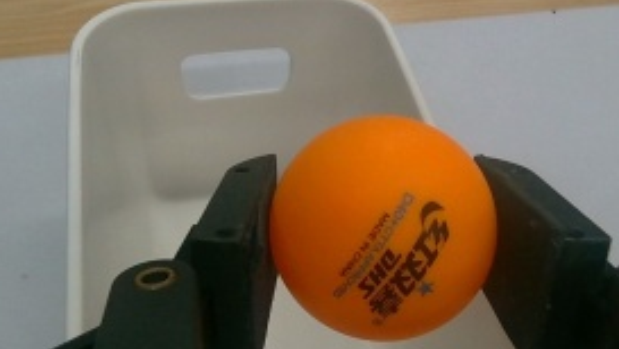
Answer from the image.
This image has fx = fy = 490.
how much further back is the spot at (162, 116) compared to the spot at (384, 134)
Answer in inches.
Roughly 4.3 in
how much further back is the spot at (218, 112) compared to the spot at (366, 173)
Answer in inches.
Roughly 4.7 in
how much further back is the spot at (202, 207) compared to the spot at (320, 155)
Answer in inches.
Roughly 5.5 in
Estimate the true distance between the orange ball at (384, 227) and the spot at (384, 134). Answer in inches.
Roughly 0.7 in
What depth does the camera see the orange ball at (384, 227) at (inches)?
Roughly 3.2 in
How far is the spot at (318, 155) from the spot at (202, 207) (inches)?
Roughly 5.9 in
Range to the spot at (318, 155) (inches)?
Roughly 3.5 in
